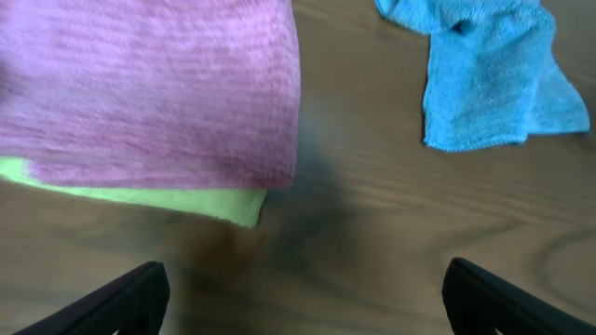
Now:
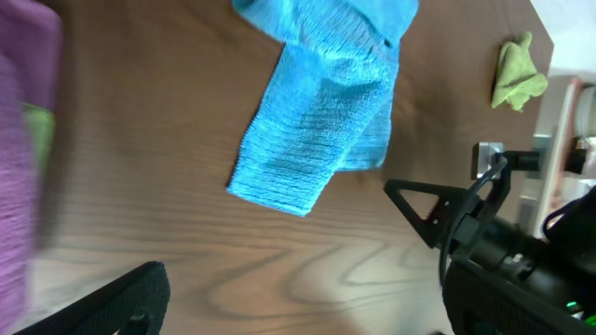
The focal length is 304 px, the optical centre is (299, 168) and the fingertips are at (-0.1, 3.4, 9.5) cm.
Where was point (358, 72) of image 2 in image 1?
[510, 28]
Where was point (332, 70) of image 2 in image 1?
[481, 45]
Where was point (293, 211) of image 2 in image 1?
[506, 139]
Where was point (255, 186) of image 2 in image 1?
[451, 137]
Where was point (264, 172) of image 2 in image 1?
[455, 125]
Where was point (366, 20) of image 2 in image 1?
out of view
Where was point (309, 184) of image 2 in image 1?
[511, 110]
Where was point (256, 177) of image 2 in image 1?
[449, 130]
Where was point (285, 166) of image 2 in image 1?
[474, 111]
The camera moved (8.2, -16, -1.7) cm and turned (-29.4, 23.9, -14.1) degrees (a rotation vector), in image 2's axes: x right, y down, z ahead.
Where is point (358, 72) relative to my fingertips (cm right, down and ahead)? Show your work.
In image 1: (510, 28)
Lens distortion: small
Corrected for the turn = (510, 28) rotated by (29.4, -23.9, 14.1) degrees = (449, -109)
Disparity in y = -109 - 72 = -181 px
Pixels from centre = -109 - 168 = -277 px
Depth = (focal length * move down - pixels from centre * move ahead) / disparity = (304 * (-16) - (-277) * (-1.7)) / (-181) = (-4864 - 470.9) / (-181) = -5334.9 / (-181) = 29.5 cm
Right of the camera = (x - centre x) * depth / focal length = (358 - 299) * 29.5 / 304 = 5.7 cm
Down from the camera = (y - centre y) * depth / focal length = (72 - 168) * 29.5 / 304 = -9.3 cm
From the fingertips = (right, down, depth) - fingertips = (5.7, -9.3, 29.5) - (-0.1, 3.4, 9.5) = (5.8, -12.7, 20.0) cm
Would closing now pinch that exact spot? no
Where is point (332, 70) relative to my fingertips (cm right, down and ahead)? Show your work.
In image 1: (481, 45)
Lens distortion: small
Corrected for the turn = (481, 45) rotated by (29.4, -23.9, 14.1) degrees = (416, -103)
Disparity in y = -103 - 70 = -173 px
Pixels from centre = -103 - 168 = -271 px
Depth = (focal length * move down - pixels from centre * move ahead) / disparity = (304 * (-16) - (-271) * (-1.7)) / (-173) = (-4864 - 460.7) / (-173) = -5324.7 / (-173) = 30.8 cm
Right of the camera = (x - centre x) * depth / focal length = (332 - 299) * 30.8 / 304 = 3.3 cm
Down from the camera = (y - centre y) * depth / focal length = (70 - 168) * 30.8 / 304 = -9.9 cm
From the fingertips = (right, down, depth) - fingertips = (3.3, -9.9, 30.8) - (-0.1, 3.4, 9.5) = (3.4, -13.3, 21.3) cm
Would closing now pinch that exact spot? no
